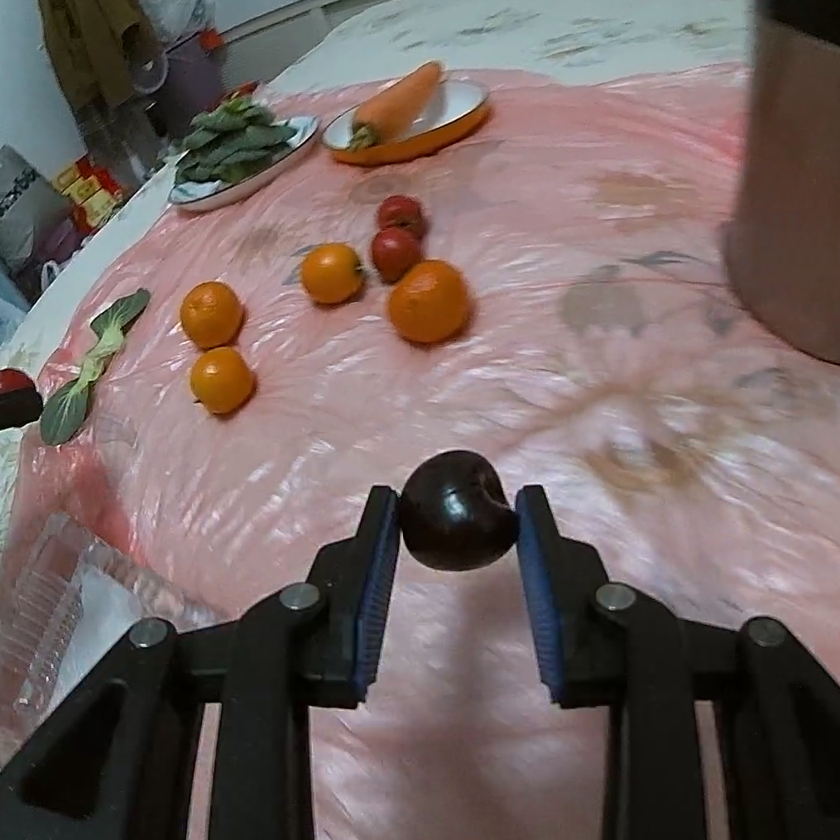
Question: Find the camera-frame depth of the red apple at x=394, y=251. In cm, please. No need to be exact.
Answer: Close to 30 cm.

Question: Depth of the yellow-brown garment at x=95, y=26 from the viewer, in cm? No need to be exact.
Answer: 108 cm from the camera.

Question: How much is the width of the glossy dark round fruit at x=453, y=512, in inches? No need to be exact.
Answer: Probably around 1 in.

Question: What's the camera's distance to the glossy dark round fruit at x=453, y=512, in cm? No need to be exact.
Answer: Depth: 11 cm.

